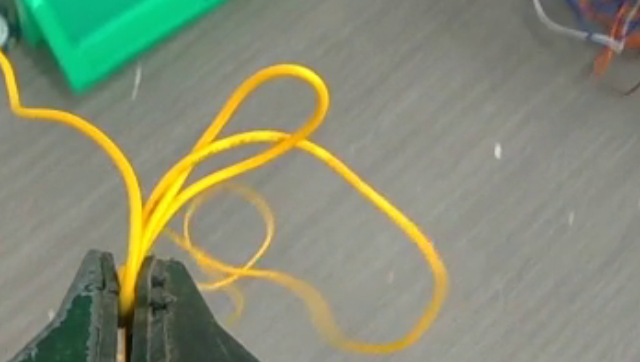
What's the range from the camera to the surface at x=366, y=285?
1) 509 mm
2) 110 mm
3) 305 mm
4) 183 mm
=> 1
I need the actual distance from the surface at x=366, y=285 to the surface at x=175, y=328, not the on-screen one.
1) 237 mm
2) 412 mm
3) 717 mm
=> 2
I'm checking: the surface at x=67, y=282 further than 300 mm from the camera?
1) Yes
2) No
=> 1
Which of the surface at x=385, y=339 and the surface at x=175, y=328 is at the front, depth-wise?
1) the surface at x=175, y=328
2) the surface at x=385, y=339
=> 1
Would you say the surface at x=591, y=120 lies more than 800 mm from where the camera is?
1) Yes
2) No
=> 2
